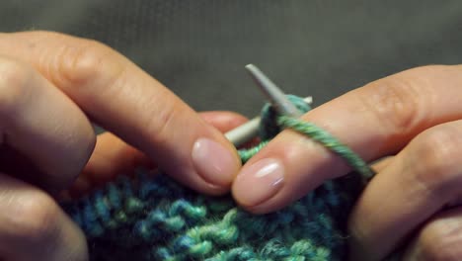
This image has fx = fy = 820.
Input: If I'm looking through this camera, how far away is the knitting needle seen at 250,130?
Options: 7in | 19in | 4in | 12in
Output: 7in
